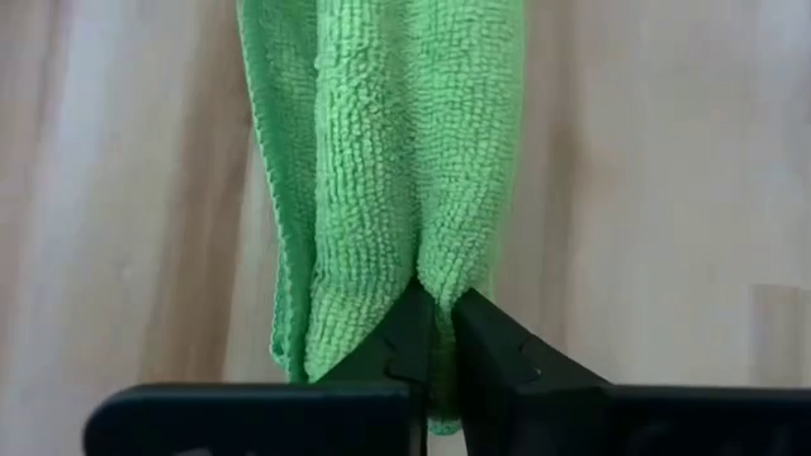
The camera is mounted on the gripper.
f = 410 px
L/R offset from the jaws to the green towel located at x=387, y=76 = 1.5 centimeters to the left
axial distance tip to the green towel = 1.0 centimeters
